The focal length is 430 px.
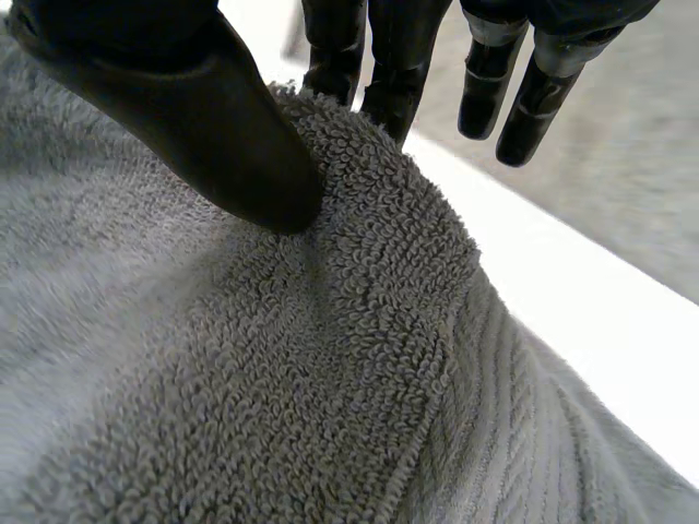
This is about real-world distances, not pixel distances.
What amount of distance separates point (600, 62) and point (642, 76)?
0.051 meters

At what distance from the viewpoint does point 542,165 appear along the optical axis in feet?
1.884

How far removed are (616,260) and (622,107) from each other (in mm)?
181

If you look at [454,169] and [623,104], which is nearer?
[623,104]

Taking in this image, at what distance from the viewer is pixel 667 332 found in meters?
0.395

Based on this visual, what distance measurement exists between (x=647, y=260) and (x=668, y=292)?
45mm

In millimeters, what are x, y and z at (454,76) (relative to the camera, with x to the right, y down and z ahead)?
(164, -273, 645)

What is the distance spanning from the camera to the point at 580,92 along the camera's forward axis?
53.1 centimetres

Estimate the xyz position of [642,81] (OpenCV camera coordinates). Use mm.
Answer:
(339, -202, 486)

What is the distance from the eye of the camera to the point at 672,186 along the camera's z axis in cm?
47.9

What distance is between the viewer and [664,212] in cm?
48.8

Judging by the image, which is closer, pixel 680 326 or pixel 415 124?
pixel 680 326

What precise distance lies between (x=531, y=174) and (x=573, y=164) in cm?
5.5

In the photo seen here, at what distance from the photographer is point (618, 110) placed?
1.658 ft

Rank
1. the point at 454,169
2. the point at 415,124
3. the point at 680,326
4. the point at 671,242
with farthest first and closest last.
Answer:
1. the point at 415,124
2. the point at 454,169
3. the point at 671,242
4. the point at 680,326

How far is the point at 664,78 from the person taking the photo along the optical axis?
47.2 cm

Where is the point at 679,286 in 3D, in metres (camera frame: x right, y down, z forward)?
(0.381, 0.032, 0.485)

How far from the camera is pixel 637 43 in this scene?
19.07 inches

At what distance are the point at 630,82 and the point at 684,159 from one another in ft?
0.352

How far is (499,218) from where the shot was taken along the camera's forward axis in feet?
1.636

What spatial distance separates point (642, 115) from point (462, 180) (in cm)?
21.3

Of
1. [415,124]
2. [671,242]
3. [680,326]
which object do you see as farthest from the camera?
[415,124]

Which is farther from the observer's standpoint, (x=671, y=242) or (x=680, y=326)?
(x=671, y=242)
